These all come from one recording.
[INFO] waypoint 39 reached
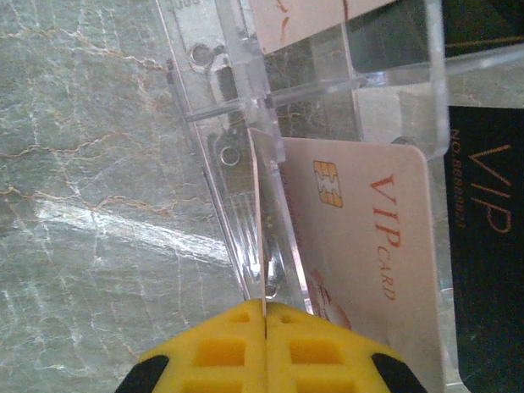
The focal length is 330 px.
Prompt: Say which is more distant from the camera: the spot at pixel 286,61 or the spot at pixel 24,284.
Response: spot at pixel 24,284

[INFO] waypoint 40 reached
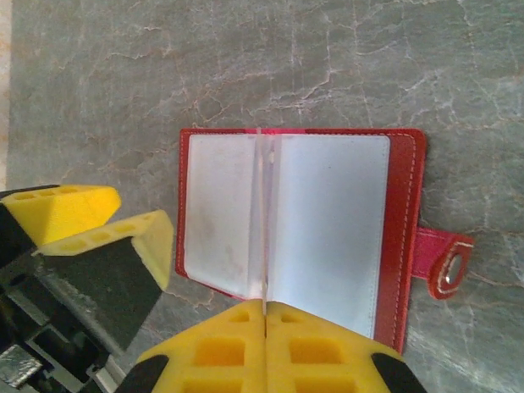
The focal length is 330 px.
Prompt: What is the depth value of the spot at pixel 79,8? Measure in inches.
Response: 13.4

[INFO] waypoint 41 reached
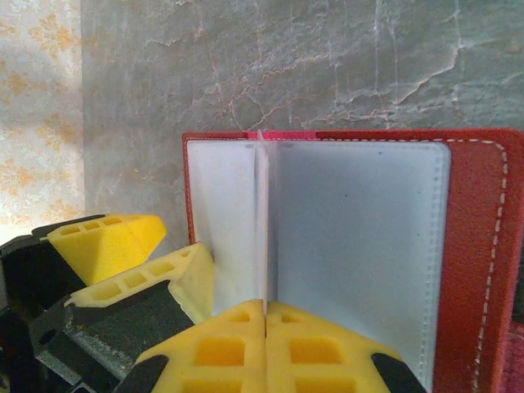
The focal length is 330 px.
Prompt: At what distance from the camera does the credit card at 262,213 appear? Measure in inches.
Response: 5.4

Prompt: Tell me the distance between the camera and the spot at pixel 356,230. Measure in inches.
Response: 3.9

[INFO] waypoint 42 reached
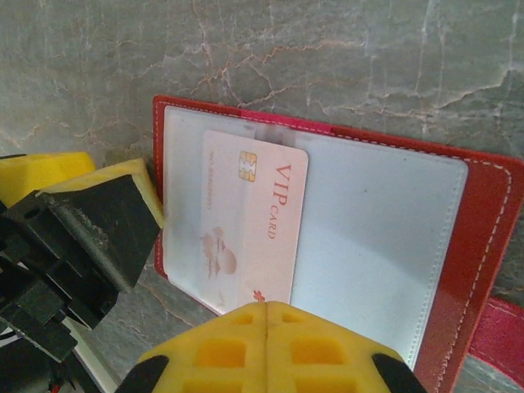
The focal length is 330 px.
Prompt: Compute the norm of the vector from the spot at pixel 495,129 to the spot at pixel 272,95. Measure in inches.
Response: 3.0

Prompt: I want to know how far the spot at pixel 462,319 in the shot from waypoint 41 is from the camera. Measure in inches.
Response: 3.1

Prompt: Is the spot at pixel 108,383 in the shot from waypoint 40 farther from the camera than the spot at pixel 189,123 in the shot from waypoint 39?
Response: yep

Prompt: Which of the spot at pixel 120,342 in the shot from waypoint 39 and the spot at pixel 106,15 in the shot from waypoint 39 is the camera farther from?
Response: spot at pixel 120,342 in the shot from waypoint 39

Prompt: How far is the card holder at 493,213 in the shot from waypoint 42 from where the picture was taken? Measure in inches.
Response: 3.7

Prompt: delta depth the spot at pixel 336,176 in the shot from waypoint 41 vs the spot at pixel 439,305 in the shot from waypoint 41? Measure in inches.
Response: 0.9

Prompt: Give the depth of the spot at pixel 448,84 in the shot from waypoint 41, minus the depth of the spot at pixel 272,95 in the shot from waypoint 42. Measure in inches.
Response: -2.1

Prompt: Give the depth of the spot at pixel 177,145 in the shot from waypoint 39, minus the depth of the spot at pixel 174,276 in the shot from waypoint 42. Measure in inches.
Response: -2.8

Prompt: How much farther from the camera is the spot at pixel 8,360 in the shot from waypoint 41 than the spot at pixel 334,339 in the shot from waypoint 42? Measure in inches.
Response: 2.4

